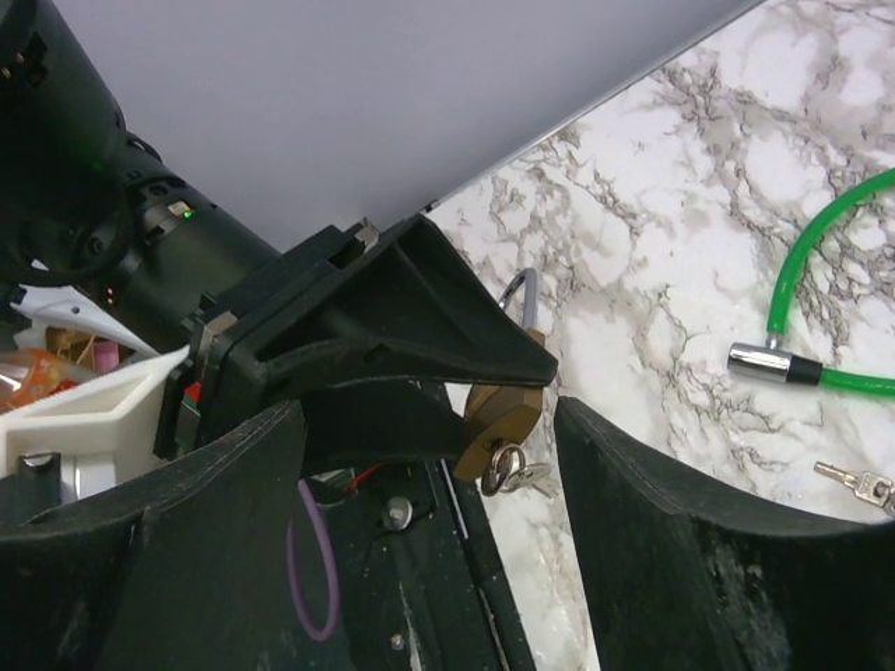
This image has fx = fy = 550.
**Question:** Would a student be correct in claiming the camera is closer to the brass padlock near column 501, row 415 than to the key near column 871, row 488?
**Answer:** yes

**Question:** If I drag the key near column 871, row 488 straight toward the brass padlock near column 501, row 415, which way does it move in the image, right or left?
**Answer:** left

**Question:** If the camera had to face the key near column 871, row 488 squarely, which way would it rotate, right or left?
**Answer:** right

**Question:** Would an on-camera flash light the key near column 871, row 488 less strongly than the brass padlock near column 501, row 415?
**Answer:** yes

